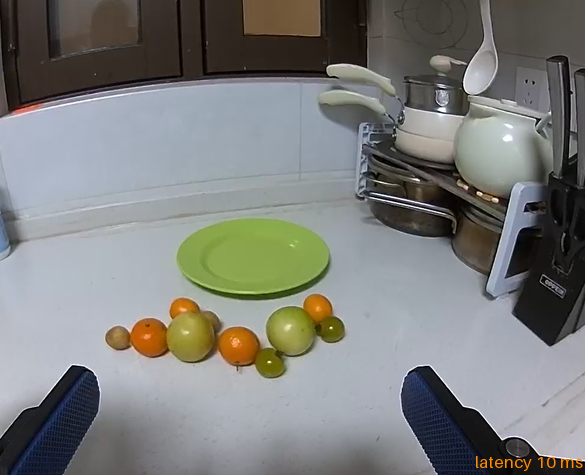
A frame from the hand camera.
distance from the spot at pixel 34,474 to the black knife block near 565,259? I get 19.5 in.
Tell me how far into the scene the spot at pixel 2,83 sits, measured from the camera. Estimated at 19.5 in.
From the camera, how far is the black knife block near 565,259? 14.0 in, roughly.
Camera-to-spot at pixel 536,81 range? It's about 20.0 in away.
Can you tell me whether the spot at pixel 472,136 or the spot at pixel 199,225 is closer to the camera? The spot at pixel 472,136.
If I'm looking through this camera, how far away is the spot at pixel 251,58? The camera is 26.8 in from the spot at pixel 251,58.
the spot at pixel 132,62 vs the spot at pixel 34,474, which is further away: The spot at pixel 132,62, it's more distant.
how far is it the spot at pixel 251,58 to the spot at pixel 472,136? Straight line: 17.9 in.
